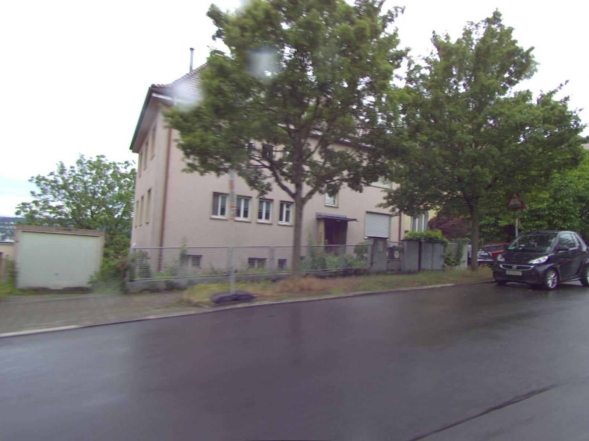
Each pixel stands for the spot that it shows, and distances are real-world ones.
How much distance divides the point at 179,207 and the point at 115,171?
26284 mm

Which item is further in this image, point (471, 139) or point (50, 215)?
point (50, 215)

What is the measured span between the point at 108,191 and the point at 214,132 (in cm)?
3194

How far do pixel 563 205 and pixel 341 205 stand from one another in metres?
11.8

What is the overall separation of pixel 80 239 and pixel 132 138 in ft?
34.4

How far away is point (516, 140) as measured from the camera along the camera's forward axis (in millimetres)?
10959

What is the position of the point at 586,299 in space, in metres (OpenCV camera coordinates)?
(6.09, 1.59, 7.64)

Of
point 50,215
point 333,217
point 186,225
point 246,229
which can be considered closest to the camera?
point 186,225

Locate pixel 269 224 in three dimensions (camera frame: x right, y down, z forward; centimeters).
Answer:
(-127, 21, 1800)

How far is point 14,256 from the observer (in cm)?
1342

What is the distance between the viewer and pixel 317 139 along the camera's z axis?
9.68 m

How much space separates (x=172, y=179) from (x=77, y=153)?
23190 millimetres

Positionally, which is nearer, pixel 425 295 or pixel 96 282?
pixel 425 295

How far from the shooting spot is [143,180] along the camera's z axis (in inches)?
751

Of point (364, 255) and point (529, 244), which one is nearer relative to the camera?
point (529, 244)

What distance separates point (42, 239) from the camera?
45.7 ft

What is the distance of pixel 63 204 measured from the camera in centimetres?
3191

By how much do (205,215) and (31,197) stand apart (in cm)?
2743

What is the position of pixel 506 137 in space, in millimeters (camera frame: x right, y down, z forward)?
(7298, -2759, 12594)

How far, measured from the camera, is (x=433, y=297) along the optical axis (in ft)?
35.2

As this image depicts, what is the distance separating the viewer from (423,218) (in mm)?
28006

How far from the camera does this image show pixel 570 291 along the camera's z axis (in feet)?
28.4

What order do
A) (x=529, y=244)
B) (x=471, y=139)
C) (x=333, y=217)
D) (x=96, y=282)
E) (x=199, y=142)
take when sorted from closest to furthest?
(x=199, y=142) < (x=529, y=244) < (x=471, y=139) < (x=96, y=282) < (x=333, y=217)
